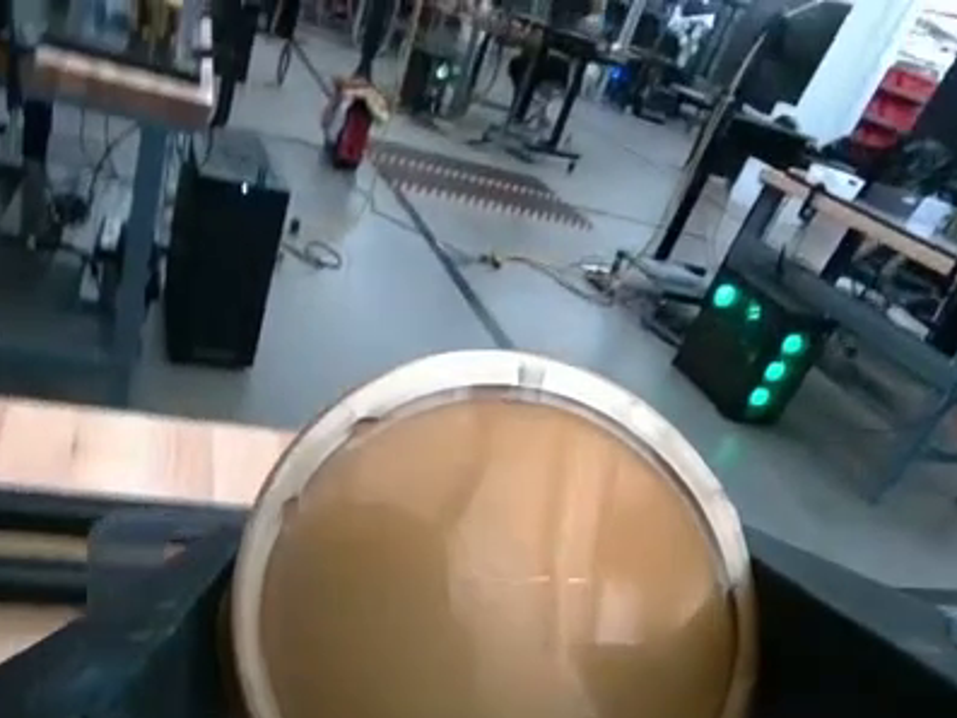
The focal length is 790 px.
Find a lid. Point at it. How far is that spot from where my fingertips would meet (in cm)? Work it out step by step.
Where the fingertips would meet: pixel (474, 569), depth ≈ 10.9 cm
Lid: pixel (495, 601), depth ≈ 8.2 cm
Forward = object depth - fingertip depth = 8.2 - 10.9 = -2.7 cm
Right of the fingertips ≈ 0.0 cm
Down from the fingertips ≈ -0.1 cm
Straight-line distance = √(forward² + right² + down²) = √((-2.7)² + 0.0² + (-0.1)²) = 2.7 cm
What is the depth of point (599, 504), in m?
0.09
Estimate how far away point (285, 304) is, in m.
2.96
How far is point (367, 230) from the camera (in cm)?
395.5
